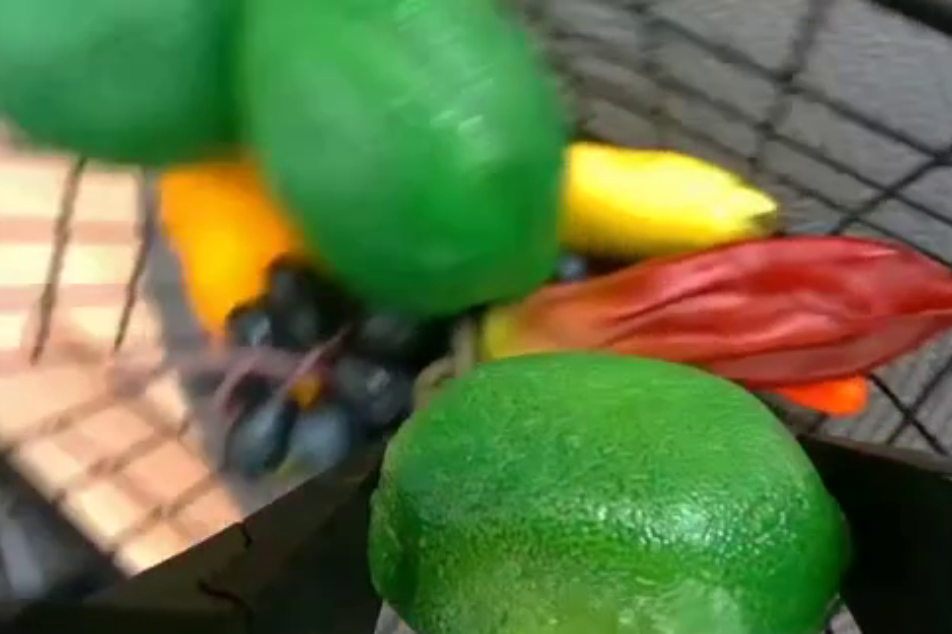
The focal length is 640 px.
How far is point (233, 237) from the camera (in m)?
0.186
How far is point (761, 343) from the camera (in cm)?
15.3
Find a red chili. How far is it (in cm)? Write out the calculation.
Pixel: (793, 312)
Endpoints: (757, 240), (772, 387)
Apparent size = √((772 - 757)² + (387 - 240)²) = 148 px
Actual size ≈ 3.6 cm
Distance = focal length × actual size / apparent size = 640 × 3.6 / 148 = 15.6 cm
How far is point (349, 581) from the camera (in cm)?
8.1
